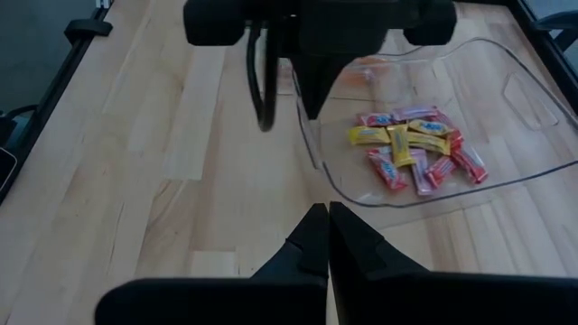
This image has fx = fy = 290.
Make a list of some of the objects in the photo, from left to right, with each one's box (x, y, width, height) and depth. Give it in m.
1. yellow wrapped candy: [349, 126, 42, 19]; 0.363 m
2. red wrapped candy: [357, 113, 39, 14]; 0.391 m
3. red wrapped candy: [368, 153, 40, 37]; 0.348 m
4. yellow wrapped candy: [387, 125, 29, 42]; 0.358 m
5. pink wrapped candy: [393, 105, 46, 17]; 0.409 m
6. yellow wrapped candy: [407, 132, 44, 23]; 0.376 m
7. yellow wrapped candy: [409, 119, 44, 17]; 0.387 m
8. pink wrapped candy: [410, 149, 24, 47]; 0.346 m
9. red wrapped candy: [425, 156, 32, 32]; 0.358 m
10. red wrapped candy: [429, 111, 35, 37]; 0.378 m
11. red wrapped candy: [452, 144, 37, 40]; 0.371 m

